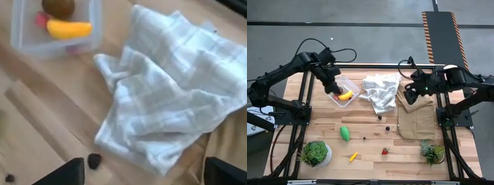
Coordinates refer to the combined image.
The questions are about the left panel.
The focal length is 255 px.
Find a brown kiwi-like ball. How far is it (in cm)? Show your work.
Pixel: (58, 1)
Opposite edges: (42, 5), (74, 5)
Size in pixels = 74 - 42 = 32 px
Actual size ~ 6.6 cm
Depth = focal length * actual size / size in pixels = 255 * 6.6 / 32 = 52.6 cm
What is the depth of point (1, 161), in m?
0.468
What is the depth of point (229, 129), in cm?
39.5
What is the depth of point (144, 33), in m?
0.424
